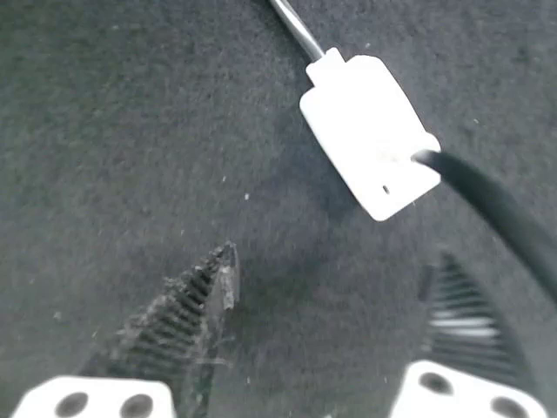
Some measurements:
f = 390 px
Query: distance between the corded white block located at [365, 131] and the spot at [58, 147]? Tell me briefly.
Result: Around 100 millimetres, point to point.
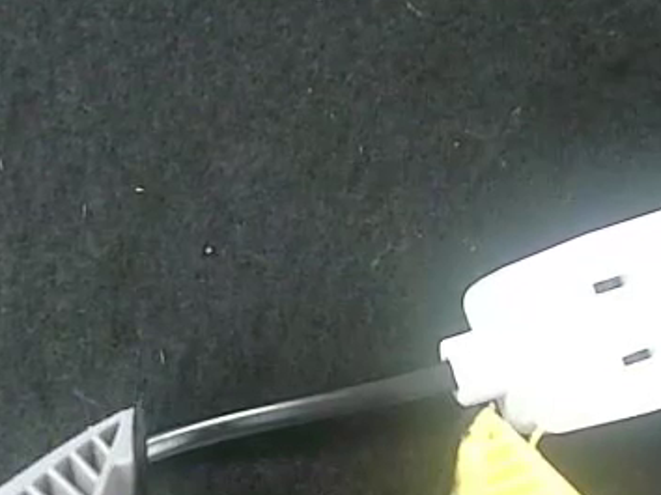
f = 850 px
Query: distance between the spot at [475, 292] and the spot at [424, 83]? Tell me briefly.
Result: Around 47 millimetres, point to point.
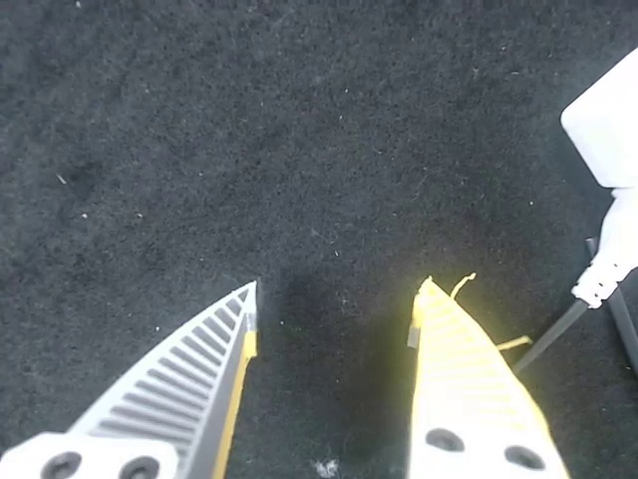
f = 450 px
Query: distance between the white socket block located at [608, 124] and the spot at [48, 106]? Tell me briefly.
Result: Around 160 millimetres, point to point.
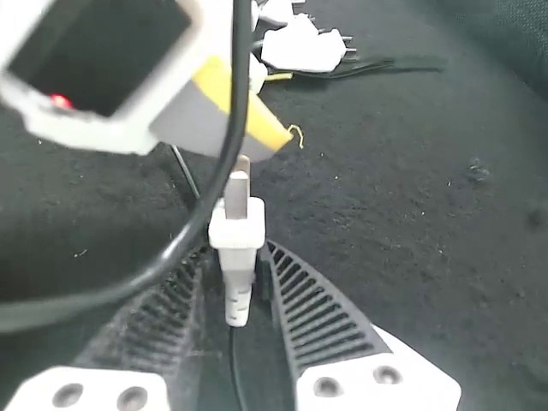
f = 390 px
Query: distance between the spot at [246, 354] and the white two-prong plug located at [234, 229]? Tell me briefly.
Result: Around 80 millimetres, point to point.
